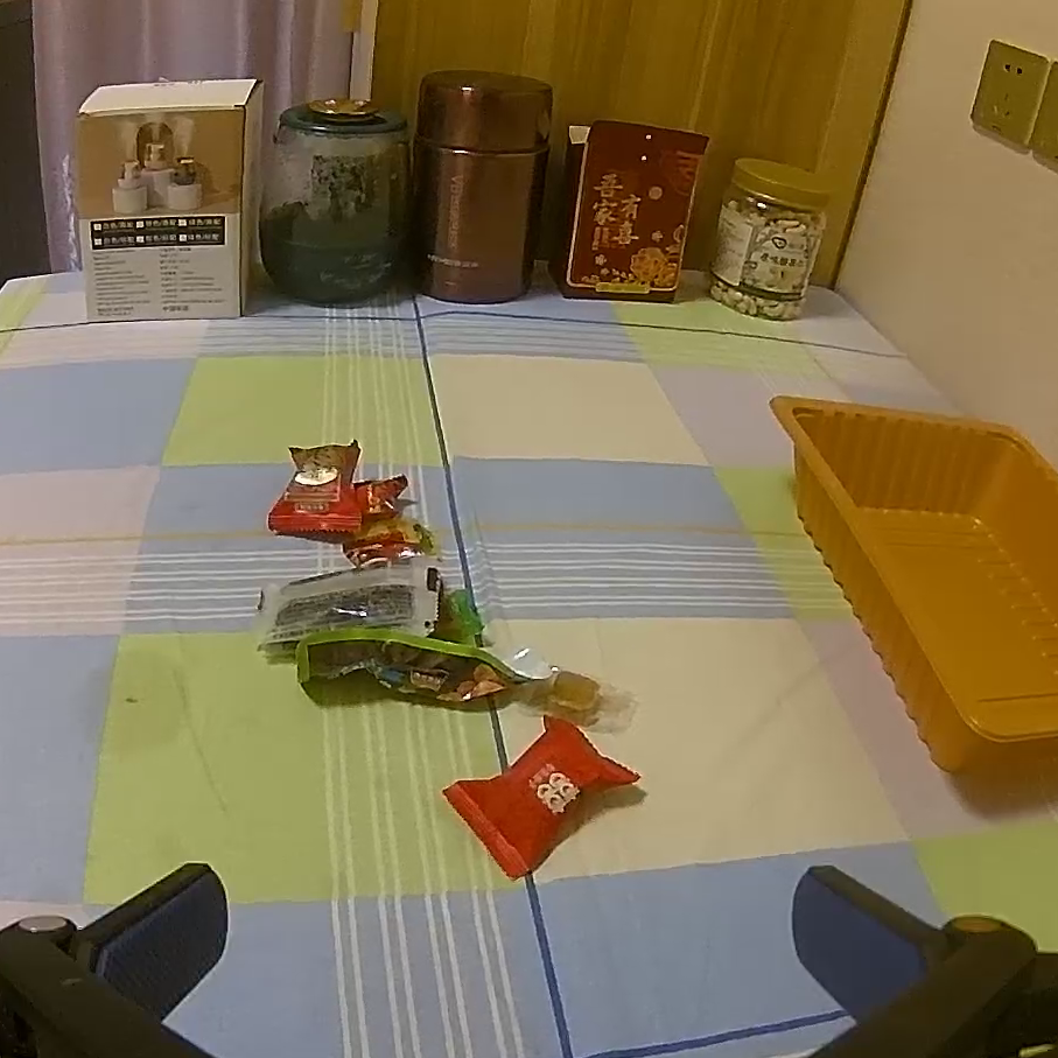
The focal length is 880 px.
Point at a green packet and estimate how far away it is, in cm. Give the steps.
Position in the image: (420, 667)
Opposite edges: (295, 649), (530, 681)
Size in pixels = √((530 - 295)² + (681 - 649)²) = 237 px
Real size ≈ 10.3 cm
Distance = focal length · real size / size in pixels = 880 · 10.3 / 237 = 38.2 cm
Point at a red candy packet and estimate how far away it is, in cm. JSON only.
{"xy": [323, 499], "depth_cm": 45.4}
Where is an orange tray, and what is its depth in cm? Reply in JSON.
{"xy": [1023, 642], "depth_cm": 46.7}
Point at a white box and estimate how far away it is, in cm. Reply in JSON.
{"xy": [161, 152], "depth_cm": 52.6}
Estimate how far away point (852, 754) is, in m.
0.393
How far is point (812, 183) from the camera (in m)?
0.692
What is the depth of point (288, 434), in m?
0.530
